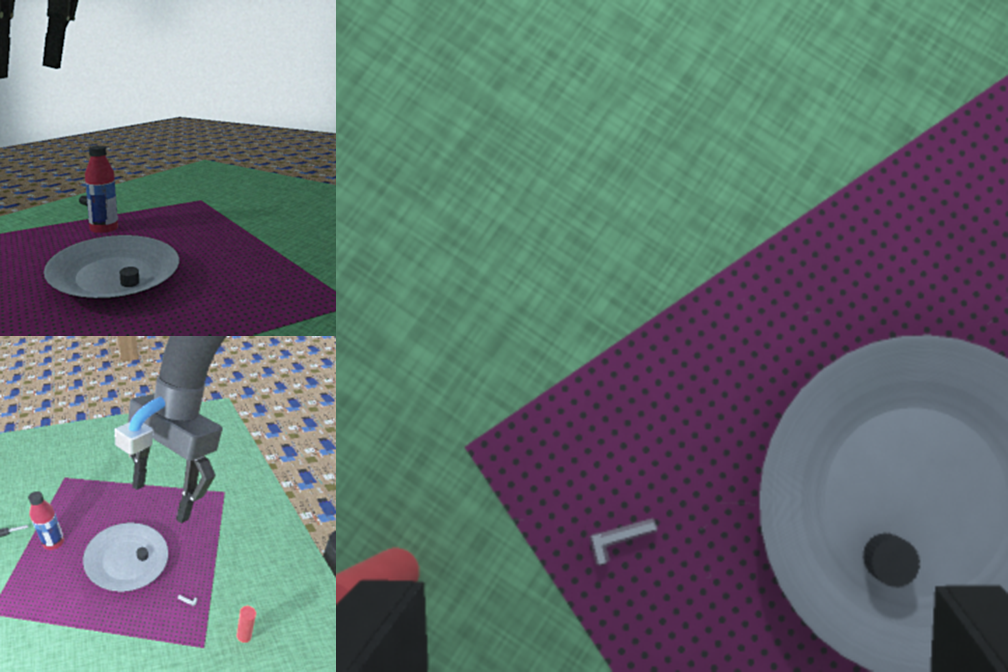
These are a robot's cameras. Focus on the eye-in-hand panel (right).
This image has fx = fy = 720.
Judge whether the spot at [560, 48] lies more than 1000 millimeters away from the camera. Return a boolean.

False

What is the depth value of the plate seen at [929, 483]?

414 millimeters

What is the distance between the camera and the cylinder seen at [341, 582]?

323 millimeters

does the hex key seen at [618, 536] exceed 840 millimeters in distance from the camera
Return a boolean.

False

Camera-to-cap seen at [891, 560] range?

391 millimeters

